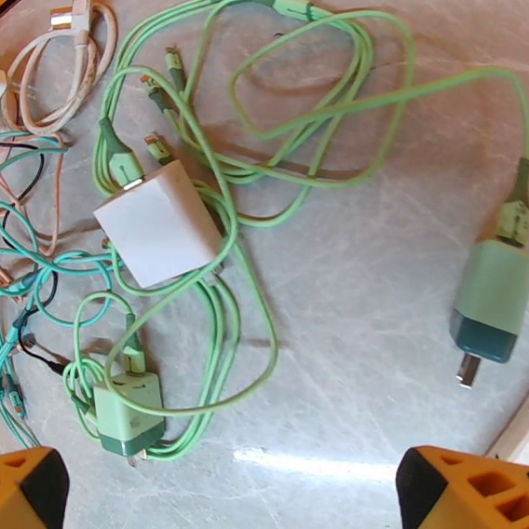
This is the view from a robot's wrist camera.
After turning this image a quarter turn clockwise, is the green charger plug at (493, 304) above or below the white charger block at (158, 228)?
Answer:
Below
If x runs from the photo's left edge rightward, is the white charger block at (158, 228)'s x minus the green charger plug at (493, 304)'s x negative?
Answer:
Yes
